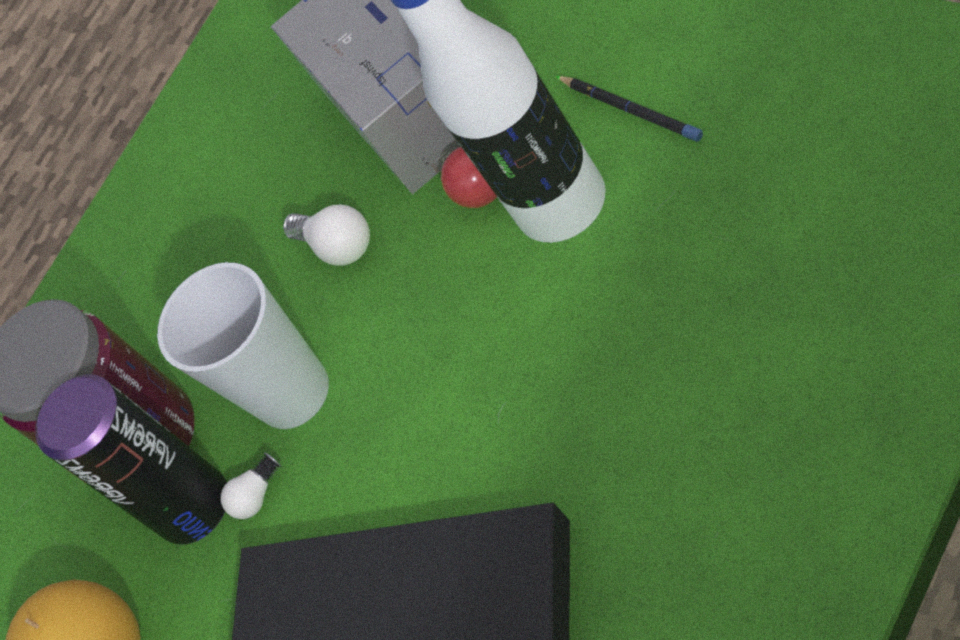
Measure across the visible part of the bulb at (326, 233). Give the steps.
Actual size ~ 3.5 cm
Opposite edges: (322, 210), (333, 264)
Size in the image = sqrt((333 - 322)**2 + (264 - 210)**2) = 55 px
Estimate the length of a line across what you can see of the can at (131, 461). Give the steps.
Actual size ~ 5.1 cm
Opposite edges: (106, 496), (160, 424)
Size in the image = sqrt((160 - 106)**2 + (496 - 424)**2) = 90 px
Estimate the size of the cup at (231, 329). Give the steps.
Actual size ~ 11.2 cm
Opposite edges: (173, 293), (327, 389)
Size in the image = sqrt((327 - 173)**2 + (389 - 293)**2) = 181 px
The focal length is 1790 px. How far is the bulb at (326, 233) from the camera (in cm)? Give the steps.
Depth = focal length * actual size / size in the image = 1790 * 3.5 / 55 = 113.9 cm
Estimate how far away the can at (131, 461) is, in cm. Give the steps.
Depth = focal length * actual size / size in the image = 1790 * 5.1 / 90 = 101.4 cm
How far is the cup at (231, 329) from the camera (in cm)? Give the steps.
Depth = focal length * actual size / size in the image = 1790 * 11.2 / 181 = 110.8 cm
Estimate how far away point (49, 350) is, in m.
1.04
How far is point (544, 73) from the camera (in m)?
1.16
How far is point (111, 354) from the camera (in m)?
1.05
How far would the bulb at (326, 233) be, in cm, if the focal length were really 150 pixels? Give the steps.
Depth = focal length * actual size / size in the image = 150 * 3.5 / 55 = 9.5 cm
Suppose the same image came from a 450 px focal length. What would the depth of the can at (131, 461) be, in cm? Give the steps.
Depth = focal length * actual size / size in the image = 450 * 5.1 / 90 = 25.5 cm
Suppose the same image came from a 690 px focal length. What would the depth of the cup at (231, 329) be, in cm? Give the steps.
Depth = focal length * actual size / size in the image = 690 * 11.2 / 181 = 42.7 cm
